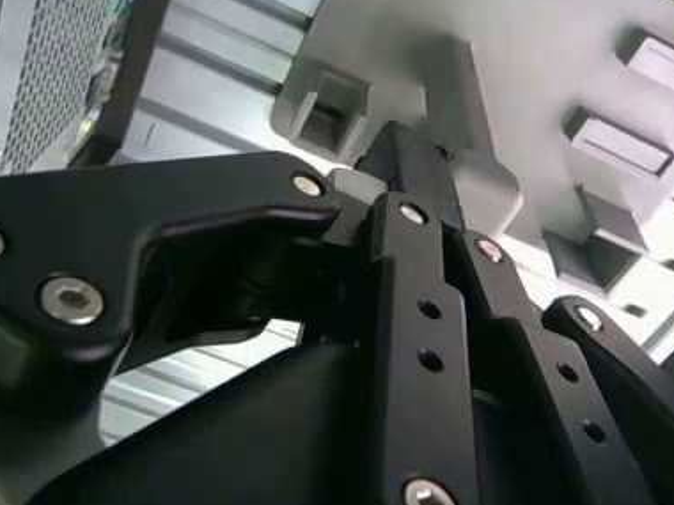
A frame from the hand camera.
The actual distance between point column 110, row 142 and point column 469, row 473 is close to 33.6 cm.
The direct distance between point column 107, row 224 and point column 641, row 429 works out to 8.3 cm.
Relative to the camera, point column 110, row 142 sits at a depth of 37.1 cm.
